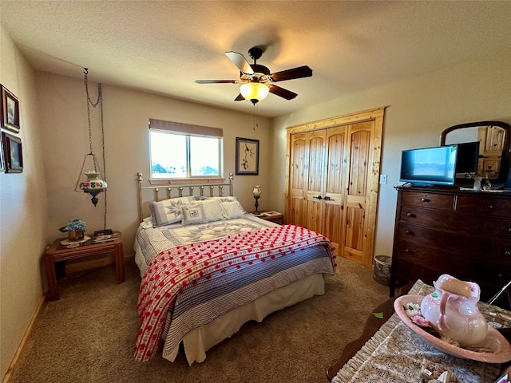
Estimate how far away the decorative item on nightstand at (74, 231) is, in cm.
248.9
